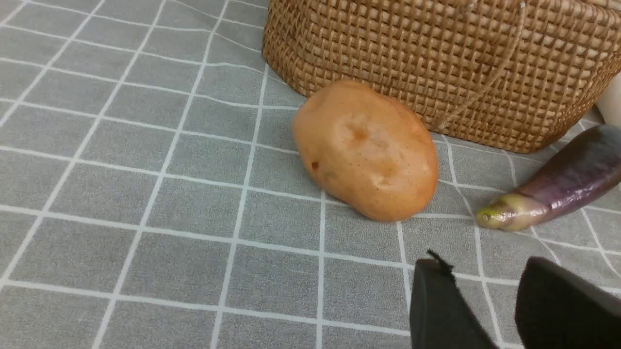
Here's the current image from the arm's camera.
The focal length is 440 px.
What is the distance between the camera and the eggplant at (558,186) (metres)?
Approximately 0.293 metres.
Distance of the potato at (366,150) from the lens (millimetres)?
Approximately 236 millimetres.
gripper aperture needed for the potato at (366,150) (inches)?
Approximately 3.7 inches.
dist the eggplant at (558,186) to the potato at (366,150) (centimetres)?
Approximately 14.7 centimetres.
